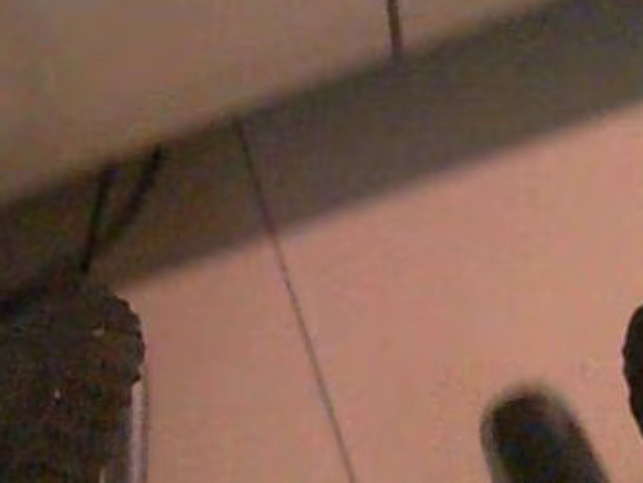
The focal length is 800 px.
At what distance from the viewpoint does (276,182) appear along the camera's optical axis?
712 mm

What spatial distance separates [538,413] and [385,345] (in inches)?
5.31

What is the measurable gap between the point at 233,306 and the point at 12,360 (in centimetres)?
62.5

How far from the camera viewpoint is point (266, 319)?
691 mm

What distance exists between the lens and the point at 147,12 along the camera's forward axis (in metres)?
0.466

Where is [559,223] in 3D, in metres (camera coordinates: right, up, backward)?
(0.198, 0.014, -0.661)

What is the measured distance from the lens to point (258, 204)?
0.711m

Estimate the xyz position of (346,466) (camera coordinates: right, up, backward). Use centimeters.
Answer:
(2.1, -18.8, -65.4)

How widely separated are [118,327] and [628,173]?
63.1 centimetres

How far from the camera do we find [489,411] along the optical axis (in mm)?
640

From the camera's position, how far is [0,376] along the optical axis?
7.5 cm

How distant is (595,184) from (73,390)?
63.6 centimetres

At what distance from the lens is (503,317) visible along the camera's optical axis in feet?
2.148

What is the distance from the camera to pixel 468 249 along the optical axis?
0.669m

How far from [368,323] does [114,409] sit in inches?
23.10

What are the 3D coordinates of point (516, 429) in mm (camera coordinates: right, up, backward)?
(155, -150, -625)

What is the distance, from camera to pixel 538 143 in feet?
2.210

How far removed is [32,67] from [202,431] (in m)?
0.347
